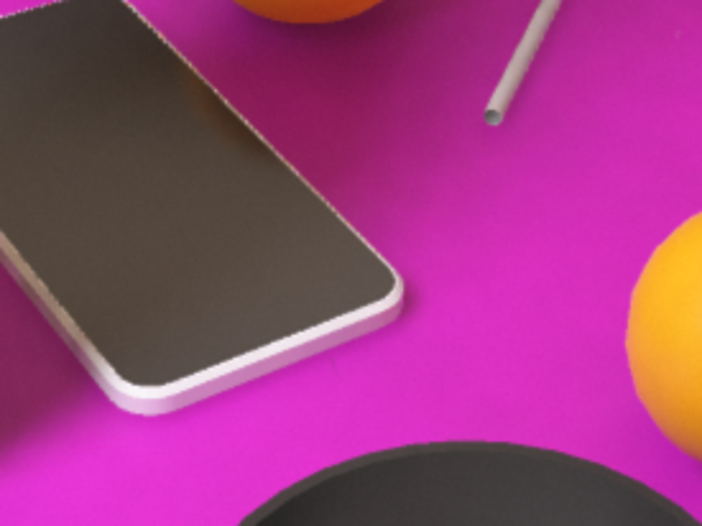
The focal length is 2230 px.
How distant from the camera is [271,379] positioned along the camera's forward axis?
1.727 feet

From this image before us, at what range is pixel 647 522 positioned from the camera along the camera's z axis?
1.487ft

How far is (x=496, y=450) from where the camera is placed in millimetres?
463

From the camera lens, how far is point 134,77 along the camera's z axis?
1.987 ft

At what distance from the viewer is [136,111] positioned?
0.59 m

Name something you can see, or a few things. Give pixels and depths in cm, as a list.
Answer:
- phone (139, 202): 56.4 cm
